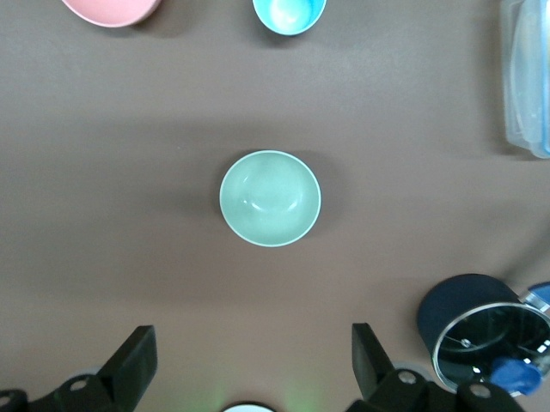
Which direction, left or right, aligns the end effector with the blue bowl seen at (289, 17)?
right
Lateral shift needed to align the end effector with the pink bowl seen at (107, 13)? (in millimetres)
left by 198
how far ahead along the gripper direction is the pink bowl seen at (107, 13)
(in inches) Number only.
11.1
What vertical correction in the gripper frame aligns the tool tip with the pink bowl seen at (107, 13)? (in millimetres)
up by 271
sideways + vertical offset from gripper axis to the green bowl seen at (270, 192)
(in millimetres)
right by 4, up by 43
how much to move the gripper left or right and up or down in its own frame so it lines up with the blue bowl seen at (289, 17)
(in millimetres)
right by 29, up by 268
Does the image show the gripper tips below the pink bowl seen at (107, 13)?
yes
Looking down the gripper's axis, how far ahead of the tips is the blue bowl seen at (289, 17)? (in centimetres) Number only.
28.4
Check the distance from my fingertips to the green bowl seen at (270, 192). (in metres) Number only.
0.336
